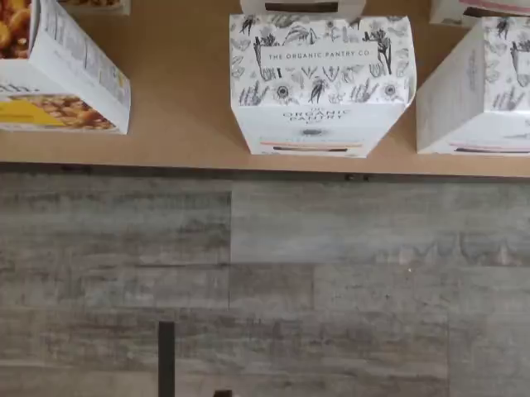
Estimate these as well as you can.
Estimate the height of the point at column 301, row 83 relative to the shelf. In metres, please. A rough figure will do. 0.19 m
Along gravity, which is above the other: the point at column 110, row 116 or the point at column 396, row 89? The point at column 396, row 89
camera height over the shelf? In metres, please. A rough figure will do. 0.51 m
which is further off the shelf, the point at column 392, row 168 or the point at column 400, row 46 The point at column 400, row 46
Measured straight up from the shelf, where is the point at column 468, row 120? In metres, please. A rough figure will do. 0.15 m
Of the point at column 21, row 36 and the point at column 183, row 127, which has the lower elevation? The point at column 183, row 127
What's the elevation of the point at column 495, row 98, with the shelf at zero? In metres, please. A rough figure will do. 0.18 m
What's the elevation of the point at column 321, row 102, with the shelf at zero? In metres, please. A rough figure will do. 0.18 m
